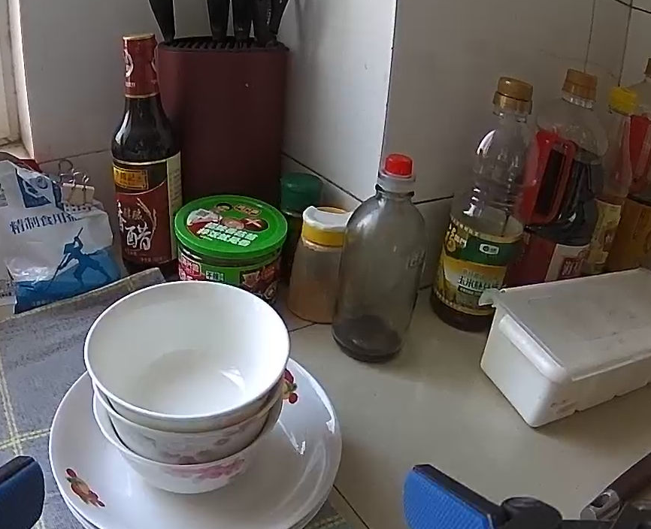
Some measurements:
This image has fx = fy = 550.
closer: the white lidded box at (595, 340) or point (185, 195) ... the white lidded box at (595, 340)
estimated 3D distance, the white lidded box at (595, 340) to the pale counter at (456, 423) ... 0.131 meters
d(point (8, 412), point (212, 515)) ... 0.190 meters
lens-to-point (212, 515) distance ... 0.304 meters
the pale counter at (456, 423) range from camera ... 0.422 meters
